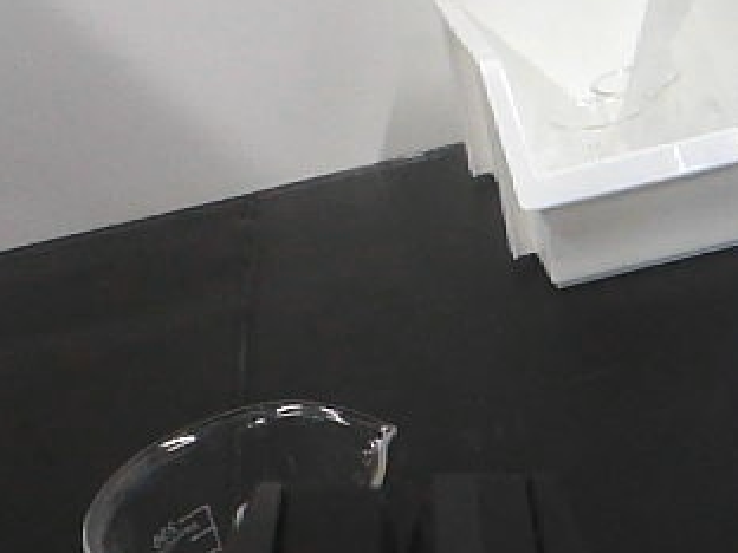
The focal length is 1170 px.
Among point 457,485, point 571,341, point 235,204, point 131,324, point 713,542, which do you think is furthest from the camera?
point 235,204

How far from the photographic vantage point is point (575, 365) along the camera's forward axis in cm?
50.3

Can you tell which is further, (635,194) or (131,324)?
(131,324)

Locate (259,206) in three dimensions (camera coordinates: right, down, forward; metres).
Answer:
(-0.073, -0.047, 0.784)

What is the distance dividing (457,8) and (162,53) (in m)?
0.210

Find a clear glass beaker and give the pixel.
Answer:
(183,514)

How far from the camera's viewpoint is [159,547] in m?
0.317

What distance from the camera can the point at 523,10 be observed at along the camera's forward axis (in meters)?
0.718

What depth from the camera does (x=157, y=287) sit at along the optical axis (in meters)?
0.695

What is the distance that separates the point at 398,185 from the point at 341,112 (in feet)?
0.266

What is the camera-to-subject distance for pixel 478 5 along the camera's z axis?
71.9cm

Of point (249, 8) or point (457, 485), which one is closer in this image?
point (457, 485)

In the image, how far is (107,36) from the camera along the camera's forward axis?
77.5cm

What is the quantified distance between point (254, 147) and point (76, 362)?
239 millimetres

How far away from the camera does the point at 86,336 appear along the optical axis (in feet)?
2.141

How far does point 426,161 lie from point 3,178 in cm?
29.1

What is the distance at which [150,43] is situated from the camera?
2.551ft

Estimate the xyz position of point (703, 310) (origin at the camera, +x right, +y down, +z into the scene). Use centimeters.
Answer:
(15.1, 1.6, 51.8)
